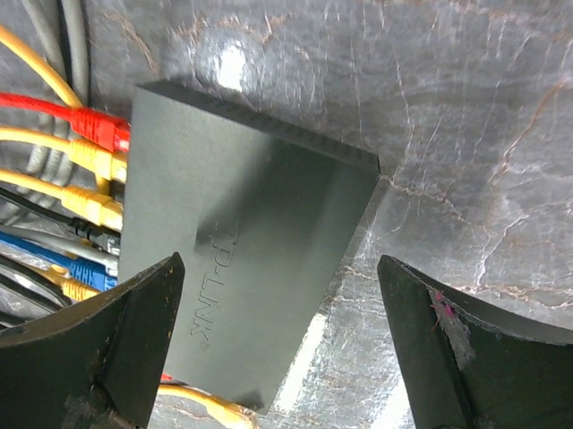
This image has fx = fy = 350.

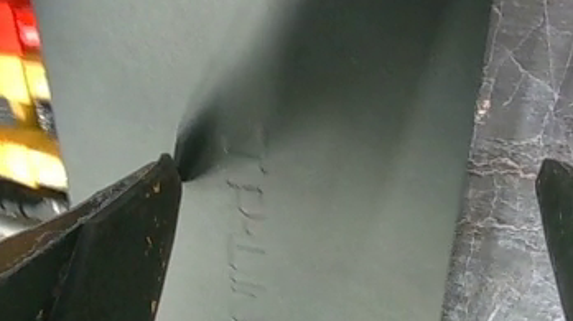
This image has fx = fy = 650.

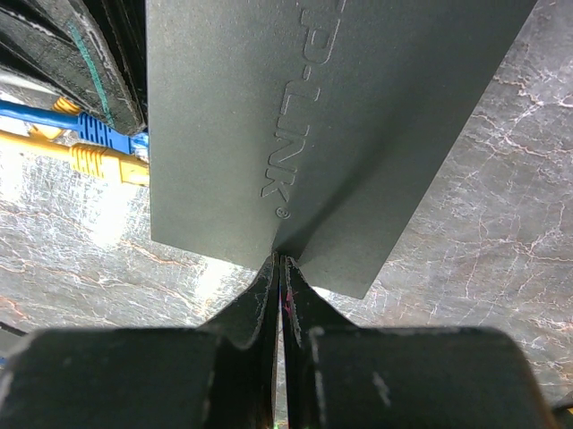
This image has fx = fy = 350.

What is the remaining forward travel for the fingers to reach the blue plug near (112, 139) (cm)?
3.1cm.
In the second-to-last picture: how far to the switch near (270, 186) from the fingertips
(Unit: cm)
2.0cm.
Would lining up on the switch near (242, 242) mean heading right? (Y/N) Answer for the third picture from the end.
N.
